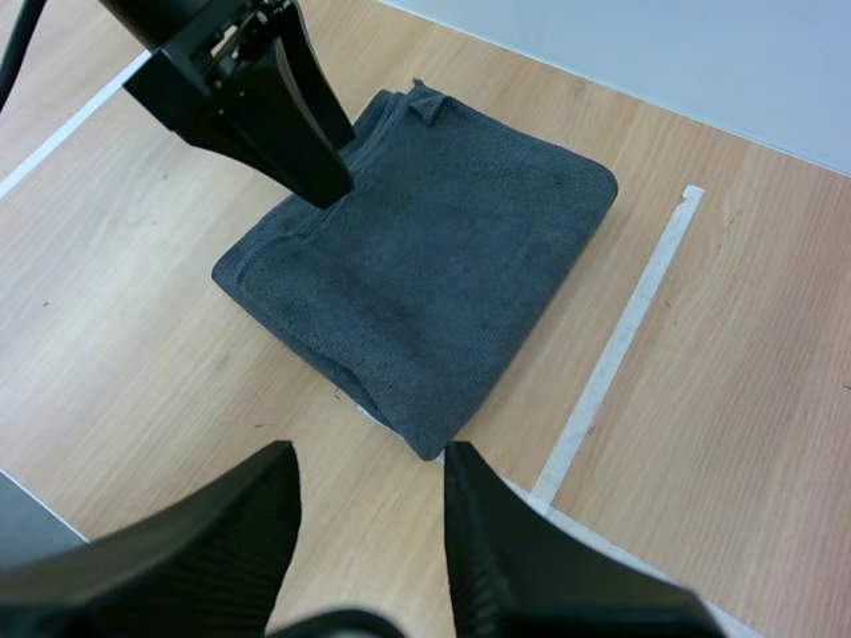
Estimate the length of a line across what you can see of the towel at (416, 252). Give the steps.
Physical size ≈ 20.6 cm
Edge pixels: (319, 370), (518, 131)
Size in the image = sqrt((518 - 319)^2 + (370 - 131)^2) = 311 px
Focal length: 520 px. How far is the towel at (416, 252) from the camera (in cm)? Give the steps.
Distance from the camera = focal length * physical size / size in the image = 520 * 20.6 / 311 = 34.4 cm
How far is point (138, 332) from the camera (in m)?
0.333
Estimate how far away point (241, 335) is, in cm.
32.8
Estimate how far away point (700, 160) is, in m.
0.361
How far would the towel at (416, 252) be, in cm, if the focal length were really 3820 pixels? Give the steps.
Distance from the camera = focal length * physical size / size in the image = 3820 * 20.6 / 311 = 253.0 cm
